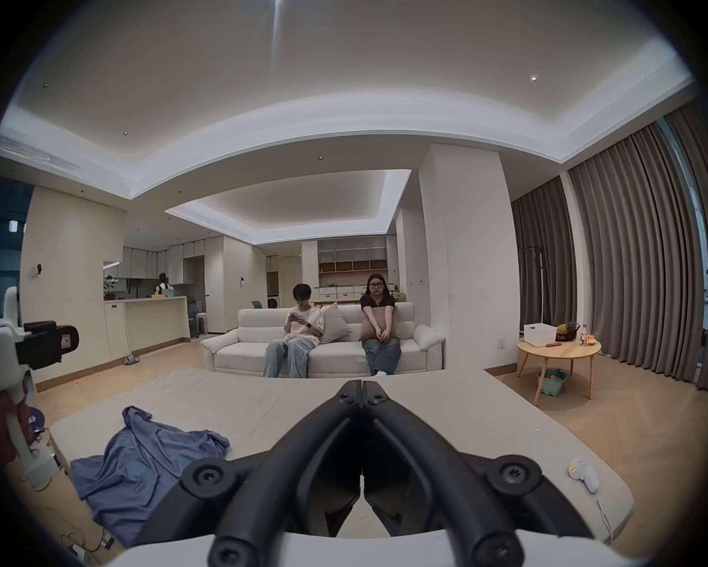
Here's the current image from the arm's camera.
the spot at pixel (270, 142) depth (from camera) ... 1.806 metres
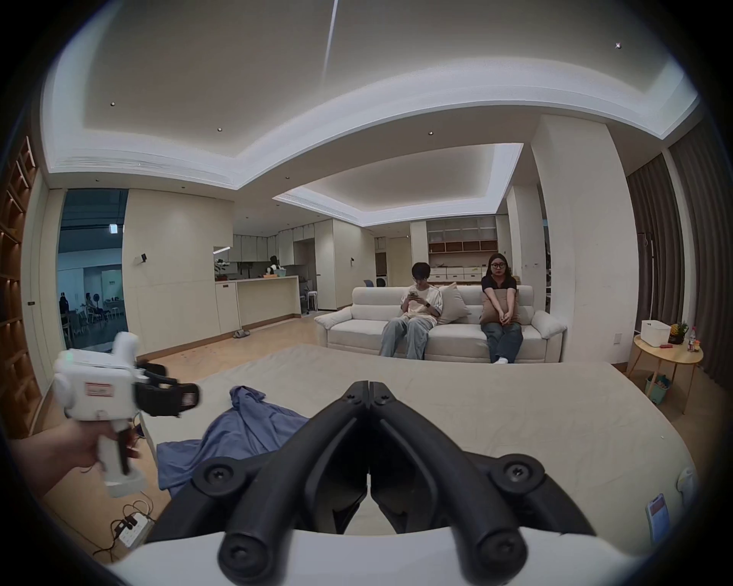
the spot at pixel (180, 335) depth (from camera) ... 2.357 metres
